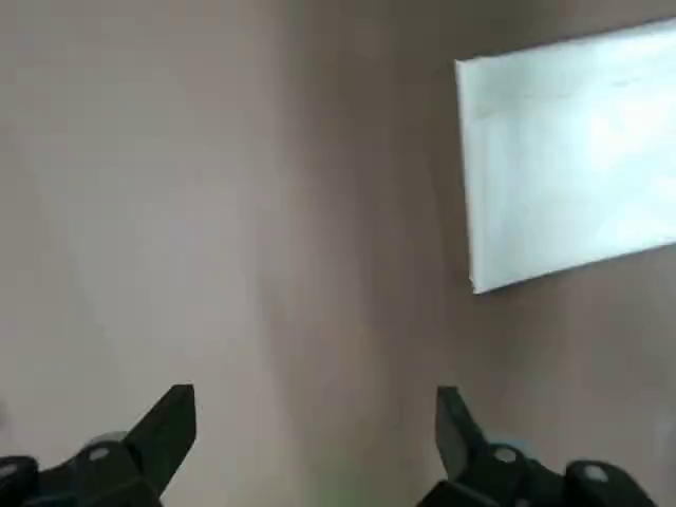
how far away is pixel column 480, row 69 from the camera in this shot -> The camera sees pixel column 480, row 69 at a depth of 42.1 centimeters.
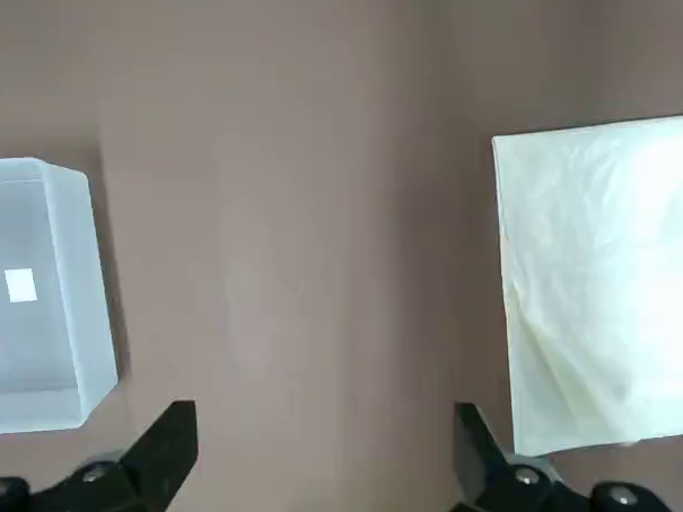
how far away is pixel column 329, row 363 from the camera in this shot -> The camera sees pixel column 329, row 363 at a depth of 62.6 centimeters.
